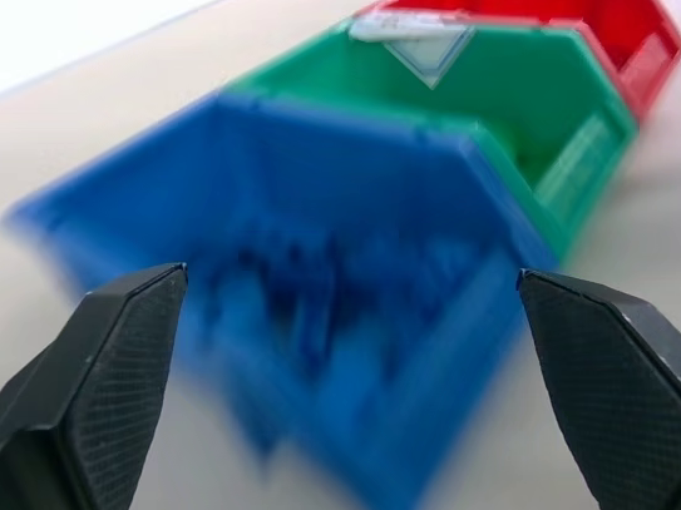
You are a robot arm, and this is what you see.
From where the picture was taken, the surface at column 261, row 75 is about 276 mm away.
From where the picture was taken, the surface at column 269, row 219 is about 259 mm away.
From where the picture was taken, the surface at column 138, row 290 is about 80 mm away.
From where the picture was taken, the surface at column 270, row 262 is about 237 mm away.
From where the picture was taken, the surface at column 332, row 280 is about 219 mm away.
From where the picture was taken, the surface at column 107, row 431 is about 64 mm away.
